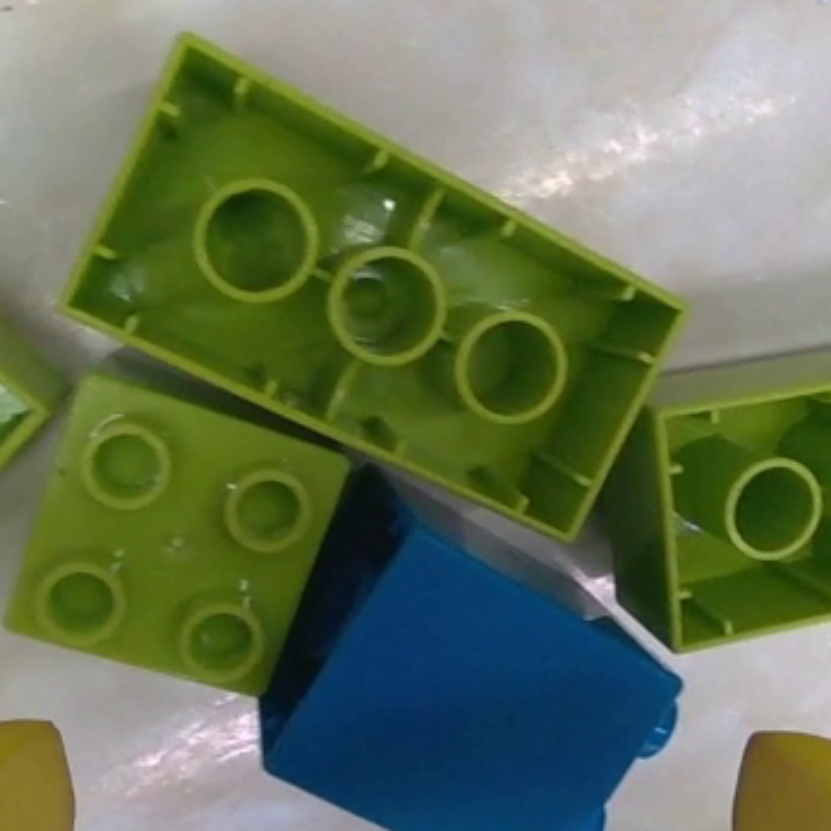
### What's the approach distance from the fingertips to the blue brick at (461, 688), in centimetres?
1.2 cm

